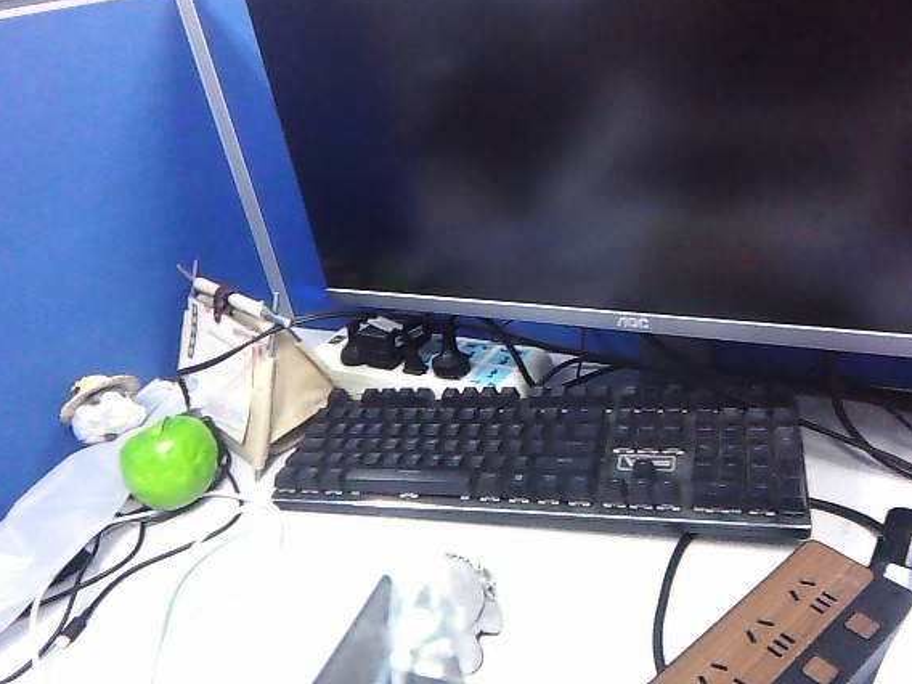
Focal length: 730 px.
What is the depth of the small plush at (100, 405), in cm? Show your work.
Physical size: about 6.7 cm
Opposite edges: (92, 374), (109, 439)
Size in pixels = sqrt((109 - 92)^2 + (439 - 374)^2) = 67 px
Distance from the camera = focal length * physical size / size in pixels = 730 * 6.7 / 67 = 73.0 cm
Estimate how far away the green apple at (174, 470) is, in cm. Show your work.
Physical size: about 7.7 cm
Opposite edges: (152, 425), (191, 502)
Size in pixels = sqrt((191 - 152)^2 + (502 - 425)^2) = 86 px
Distance from the camera = focal length * physical size / size in pixels = 730 * 7.7 / 86 = 65.4 cm
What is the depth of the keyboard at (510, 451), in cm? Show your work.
Physical size: about 42.2 cm
Opposite edges: (301, 442), (803, 465)
Size in pixels = sqrt((803 - 301)^2 + (465 - 442)^2) = 503 px
Distance from the camera = focal length * physical size / size in pixels = 730 * 42.2 / 503 = 61.2 cm
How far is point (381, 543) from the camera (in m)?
0.587
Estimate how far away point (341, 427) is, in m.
0.682
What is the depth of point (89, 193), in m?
0.746
